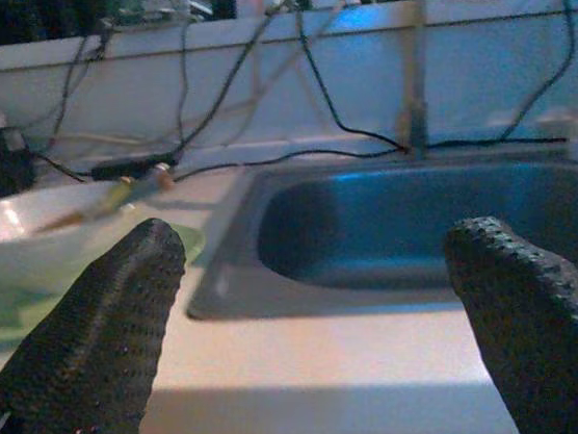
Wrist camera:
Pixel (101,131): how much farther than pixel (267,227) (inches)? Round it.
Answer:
It's 9 inches deeper.
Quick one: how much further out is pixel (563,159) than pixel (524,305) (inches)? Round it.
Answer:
by 21 inches
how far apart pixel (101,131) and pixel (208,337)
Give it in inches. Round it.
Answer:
Roughly 22 inches in a straight line.
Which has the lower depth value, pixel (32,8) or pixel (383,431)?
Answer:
Pixel (383,431), it seems.
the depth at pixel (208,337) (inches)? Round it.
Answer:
I'd say 11 inches.
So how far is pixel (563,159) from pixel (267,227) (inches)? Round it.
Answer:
That's roughly 17 inches.
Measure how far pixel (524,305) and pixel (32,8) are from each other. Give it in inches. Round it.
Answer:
Roughly 34 inches.
